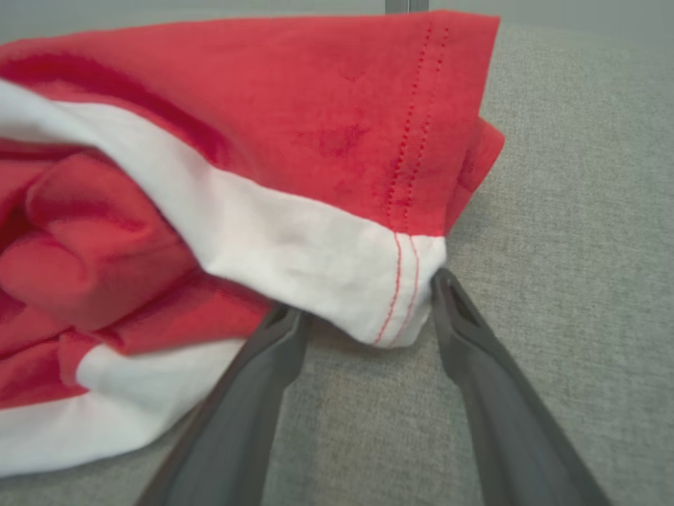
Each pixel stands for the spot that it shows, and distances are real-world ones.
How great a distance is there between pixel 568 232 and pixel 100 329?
0.153 meters

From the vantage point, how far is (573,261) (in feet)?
0.377

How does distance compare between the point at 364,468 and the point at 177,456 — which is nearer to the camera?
the point at 177,456

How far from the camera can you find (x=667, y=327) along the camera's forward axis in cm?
9.9

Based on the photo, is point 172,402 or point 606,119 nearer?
point 172,402

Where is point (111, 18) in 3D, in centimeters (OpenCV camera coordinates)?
(-20.1, -21.0, 31.2)

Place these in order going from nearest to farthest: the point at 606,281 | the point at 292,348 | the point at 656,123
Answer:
the point at 292,348 → the point at 606,281 → the point at 656,123

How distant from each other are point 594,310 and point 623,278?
18 mm

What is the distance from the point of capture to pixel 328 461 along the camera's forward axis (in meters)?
0.091

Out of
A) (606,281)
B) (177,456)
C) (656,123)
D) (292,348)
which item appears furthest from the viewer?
(656,123)

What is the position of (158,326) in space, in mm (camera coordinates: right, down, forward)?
(-47, 20, 95)

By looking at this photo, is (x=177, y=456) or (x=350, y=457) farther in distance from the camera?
(x=350, y=457)

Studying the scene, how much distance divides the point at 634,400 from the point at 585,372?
0.014 m

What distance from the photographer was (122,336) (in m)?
0.096

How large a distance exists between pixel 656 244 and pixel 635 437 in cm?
7.1

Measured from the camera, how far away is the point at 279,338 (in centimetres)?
8.0

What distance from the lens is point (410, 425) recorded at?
9.3 centimetres

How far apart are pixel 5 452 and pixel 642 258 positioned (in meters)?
0.201

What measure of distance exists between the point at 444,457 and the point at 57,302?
0.341 ft

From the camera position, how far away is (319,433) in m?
0.095

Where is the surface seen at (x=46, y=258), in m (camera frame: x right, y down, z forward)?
(-0.074, 0.002, 0.092)

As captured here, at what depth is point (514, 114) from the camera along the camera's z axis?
0.164m

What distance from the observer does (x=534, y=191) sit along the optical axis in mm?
134
